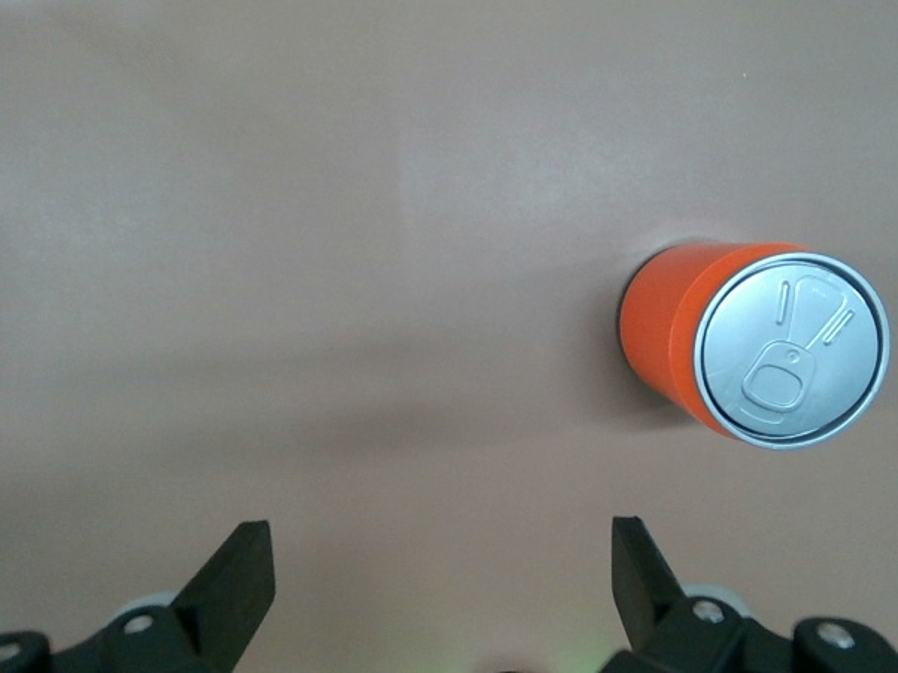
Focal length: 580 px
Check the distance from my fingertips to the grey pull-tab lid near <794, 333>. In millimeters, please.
406 mm
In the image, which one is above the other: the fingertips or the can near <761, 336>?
the can near <761, 336>
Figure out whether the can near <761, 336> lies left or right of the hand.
right
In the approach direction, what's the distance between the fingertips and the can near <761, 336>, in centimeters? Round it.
30 cm
